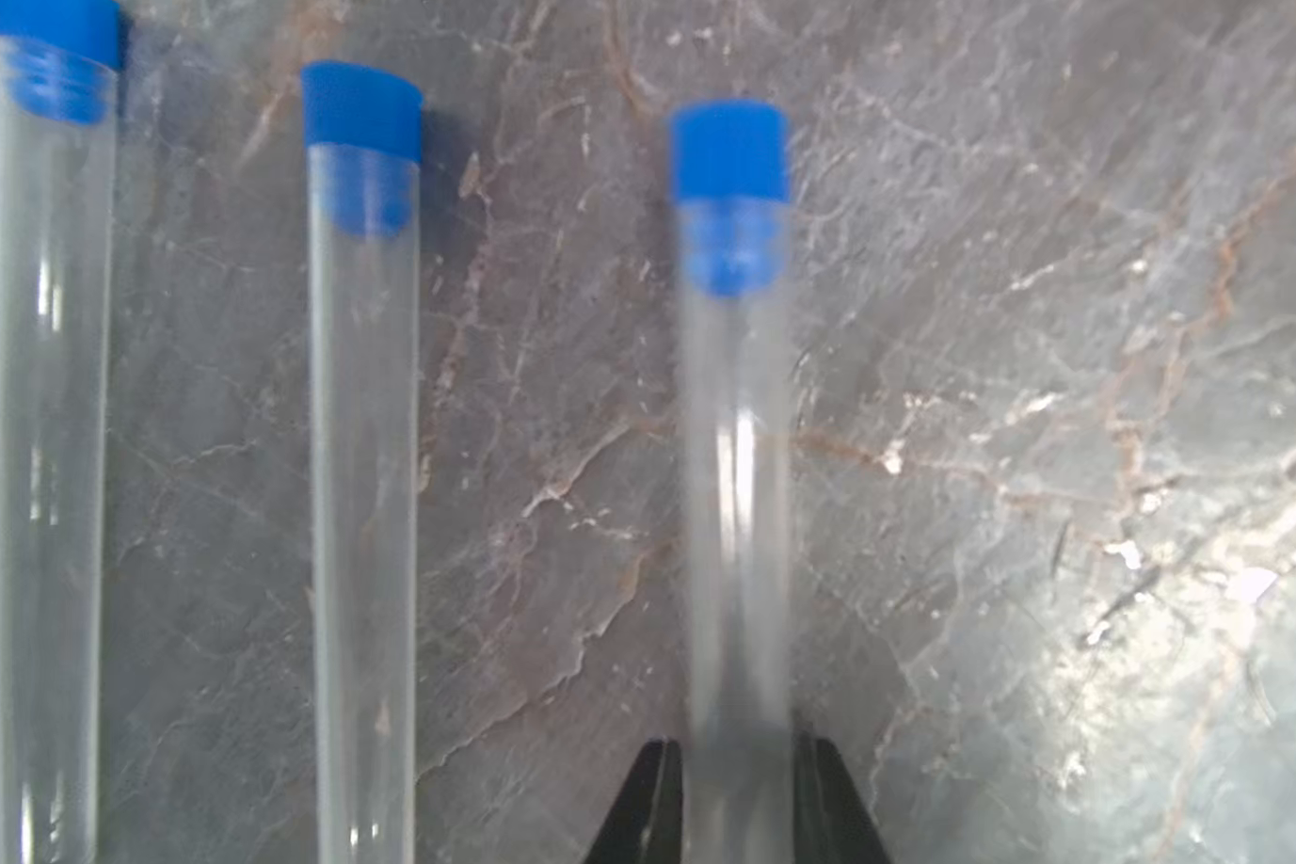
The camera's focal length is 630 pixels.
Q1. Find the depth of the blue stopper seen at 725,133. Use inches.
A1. Roughly 3.5 in from the viewpoint.

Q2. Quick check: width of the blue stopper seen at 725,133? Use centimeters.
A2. 1.6 cm wide.

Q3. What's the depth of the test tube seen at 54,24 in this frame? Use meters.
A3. About 0.105 m from the camera.

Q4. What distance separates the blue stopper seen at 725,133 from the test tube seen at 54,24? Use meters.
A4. Around 0.115 m.

